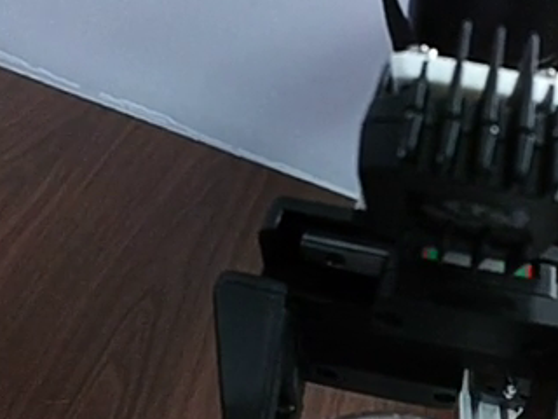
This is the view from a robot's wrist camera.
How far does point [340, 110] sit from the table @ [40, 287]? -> 39.8 cm.
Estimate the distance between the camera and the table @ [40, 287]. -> 45.6 cm.
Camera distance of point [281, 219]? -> 16.3 cm.
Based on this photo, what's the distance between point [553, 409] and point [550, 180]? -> 7.7 cm.
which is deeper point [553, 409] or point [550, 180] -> Point [553, 409].
